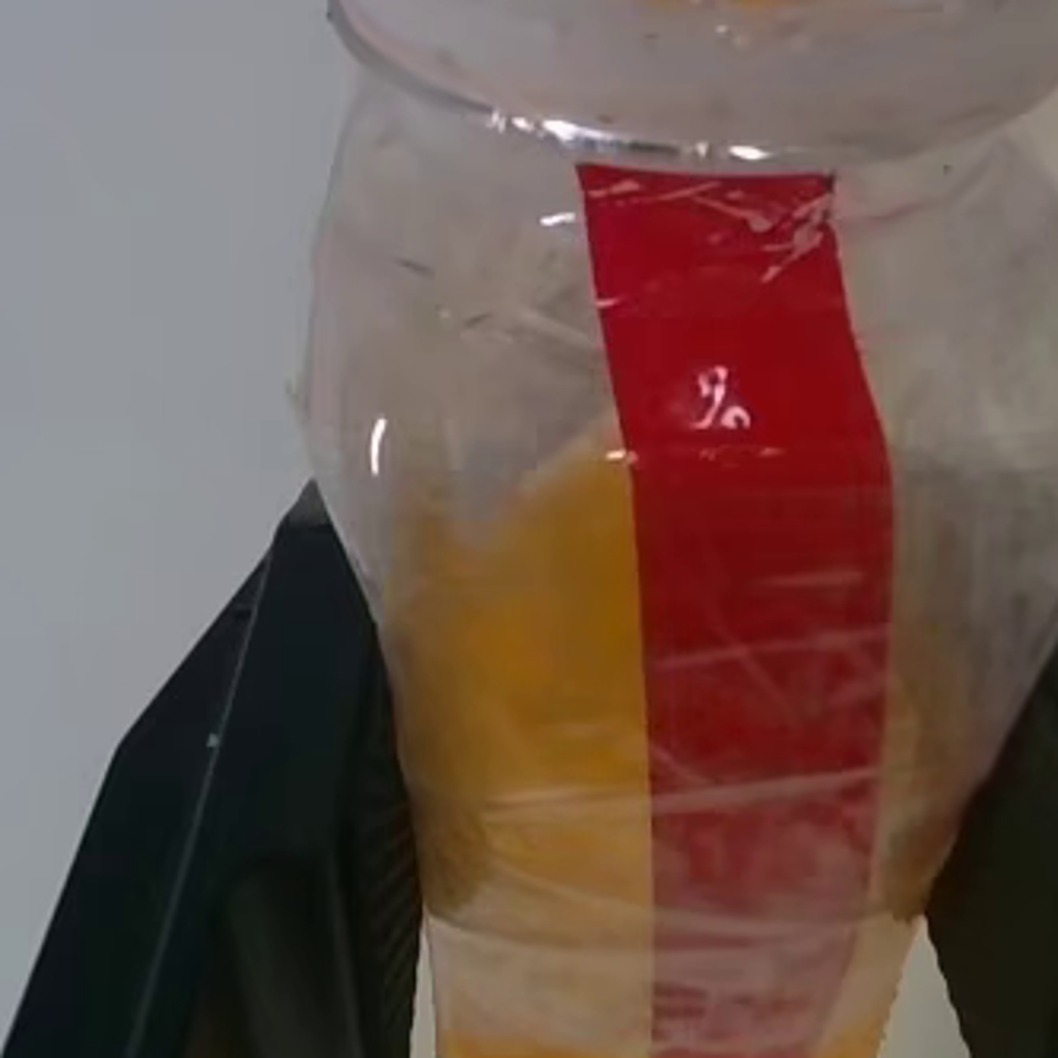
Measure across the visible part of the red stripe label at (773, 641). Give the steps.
Real size ~ 1.2 cm
Edge pixels: (644, 650), (888, 634)
Size in the image = sqrt((888 - 644)**2 + (650 - 634)**2) = 245 px
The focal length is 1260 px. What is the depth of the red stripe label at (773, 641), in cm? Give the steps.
Distance = focal length * real size / size in the image = 1260 * 1.2 / 245 = 6.2 cm
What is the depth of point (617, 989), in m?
0.07
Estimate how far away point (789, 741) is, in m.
0.06
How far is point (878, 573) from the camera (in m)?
0.06
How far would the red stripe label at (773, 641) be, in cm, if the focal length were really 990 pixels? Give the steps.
Distance = focal length * real size / size in the image = 990 * 1.2 / 245 = 4.8 cm
